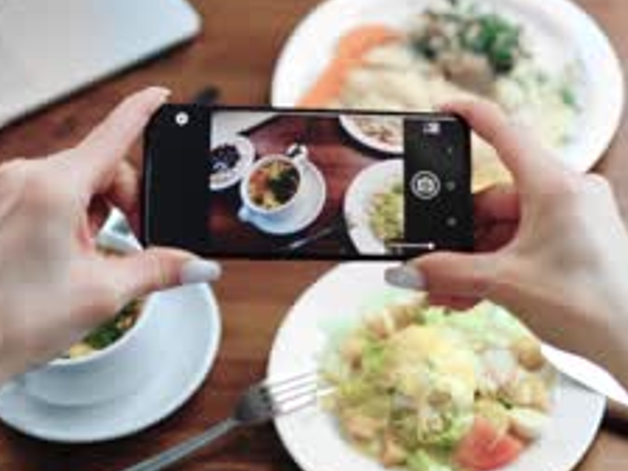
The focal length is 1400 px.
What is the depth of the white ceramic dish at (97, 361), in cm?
101.3
